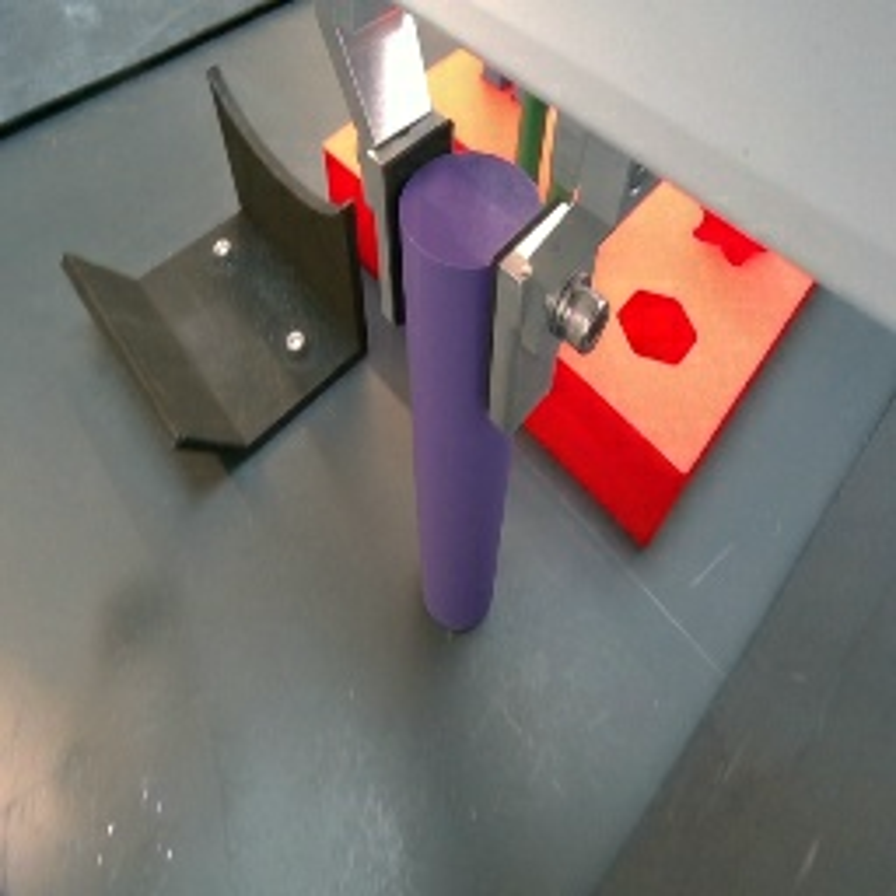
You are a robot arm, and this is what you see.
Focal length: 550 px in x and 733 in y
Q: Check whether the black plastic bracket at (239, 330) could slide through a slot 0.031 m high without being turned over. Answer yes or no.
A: no
